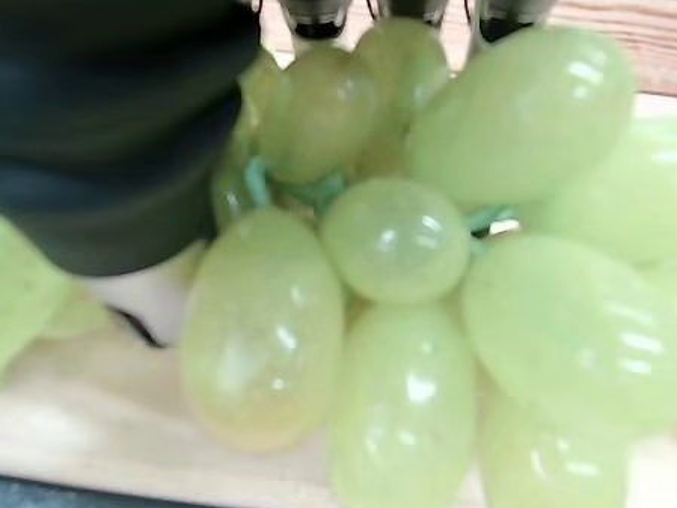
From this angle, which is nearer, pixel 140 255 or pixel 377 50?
pixel 140 255

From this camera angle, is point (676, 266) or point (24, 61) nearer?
point (24, 61)

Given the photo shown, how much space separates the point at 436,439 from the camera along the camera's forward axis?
7.2 cm

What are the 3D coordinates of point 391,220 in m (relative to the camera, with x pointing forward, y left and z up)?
(0.078, -0.009, 0.005)

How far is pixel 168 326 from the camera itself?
89mm

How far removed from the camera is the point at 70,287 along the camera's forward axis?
95 mm

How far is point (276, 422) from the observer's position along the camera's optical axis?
0.240 feet

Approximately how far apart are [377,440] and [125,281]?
0.151 ft

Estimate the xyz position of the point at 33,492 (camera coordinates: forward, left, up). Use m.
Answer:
(0.108, 0.069, -0.054)

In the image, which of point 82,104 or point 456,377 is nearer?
point 82,104

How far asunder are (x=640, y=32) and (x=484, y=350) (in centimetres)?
25.4

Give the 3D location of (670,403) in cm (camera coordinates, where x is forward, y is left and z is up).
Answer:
(6.8, -4.7, -2.1)

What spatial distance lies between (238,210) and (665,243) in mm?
78

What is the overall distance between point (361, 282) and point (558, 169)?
38 mm

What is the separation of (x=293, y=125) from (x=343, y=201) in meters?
0.021

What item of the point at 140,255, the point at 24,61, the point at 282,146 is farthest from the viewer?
the point at 282,146

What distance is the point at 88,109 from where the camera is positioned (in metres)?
0.046

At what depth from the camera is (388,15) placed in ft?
0.328

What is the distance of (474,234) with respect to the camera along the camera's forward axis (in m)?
0.091

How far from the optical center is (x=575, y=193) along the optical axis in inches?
3.30

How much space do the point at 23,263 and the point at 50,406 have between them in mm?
54

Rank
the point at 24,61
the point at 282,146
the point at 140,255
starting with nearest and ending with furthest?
the point at 24,61 < the point at 140,255 < the point at 282,146

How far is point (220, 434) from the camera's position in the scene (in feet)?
0.255
